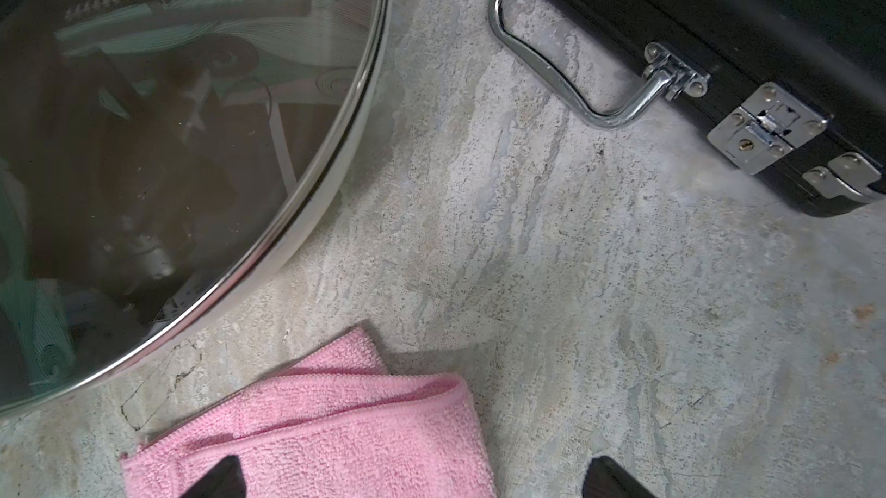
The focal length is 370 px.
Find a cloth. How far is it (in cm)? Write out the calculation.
Position in the image: (359, 446)
Edge pixels: (122, 464), (487, 464)
Size in pixels = 487 − 122 = 365 px
True size ≈ 19.9 cm
Distance from the camera = focal length × true size ÷ size in pixels = 370 × 19.9 ÷ 365 = 20.2 cm
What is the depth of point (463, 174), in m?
0.218
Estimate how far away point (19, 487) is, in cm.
22.2
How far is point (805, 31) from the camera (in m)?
0.143
